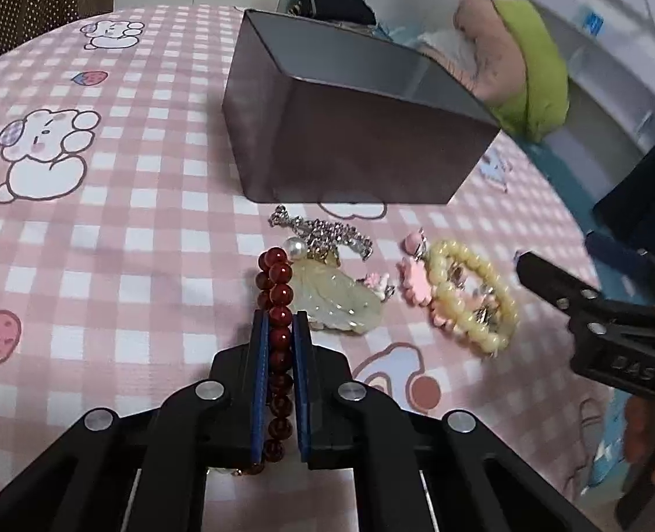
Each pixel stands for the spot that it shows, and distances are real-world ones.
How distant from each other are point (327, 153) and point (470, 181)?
161 mm

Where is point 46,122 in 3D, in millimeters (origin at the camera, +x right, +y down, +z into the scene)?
(-158, -79, 144)

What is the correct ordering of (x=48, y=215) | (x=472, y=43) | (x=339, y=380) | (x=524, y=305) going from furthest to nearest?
(x=472, y=43), (x=524, y=305), (x=48, y=215), (x=339, y=380)

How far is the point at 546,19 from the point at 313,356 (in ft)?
6.574

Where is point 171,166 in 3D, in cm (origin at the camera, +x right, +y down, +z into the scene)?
(-7.7, -4.9, 16.2)

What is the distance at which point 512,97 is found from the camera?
117.4 centimetres

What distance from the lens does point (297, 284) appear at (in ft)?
0.469

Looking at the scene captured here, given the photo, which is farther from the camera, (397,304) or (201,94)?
(201,94)

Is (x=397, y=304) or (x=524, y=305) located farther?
(x=524, y=305)

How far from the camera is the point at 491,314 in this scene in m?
0.183

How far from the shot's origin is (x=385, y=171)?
18.2cm

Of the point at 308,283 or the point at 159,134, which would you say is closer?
the point at 308,283

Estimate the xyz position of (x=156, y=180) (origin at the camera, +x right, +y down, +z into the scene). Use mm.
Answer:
(-81, -40, 153)

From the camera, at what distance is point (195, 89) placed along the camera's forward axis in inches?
8.24

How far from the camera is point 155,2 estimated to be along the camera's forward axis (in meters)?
1.002

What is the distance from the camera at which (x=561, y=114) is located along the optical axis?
1.199m

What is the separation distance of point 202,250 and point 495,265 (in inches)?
6.95

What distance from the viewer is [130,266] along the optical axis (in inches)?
4.88

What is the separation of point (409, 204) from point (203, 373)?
0.516 feet

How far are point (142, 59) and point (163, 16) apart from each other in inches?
4.77

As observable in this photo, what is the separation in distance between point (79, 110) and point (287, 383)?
19.2 centimetres

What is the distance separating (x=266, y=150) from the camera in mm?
146

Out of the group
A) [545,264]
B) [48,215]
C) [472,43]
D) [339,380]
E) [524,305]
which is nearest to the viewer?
[339,380]
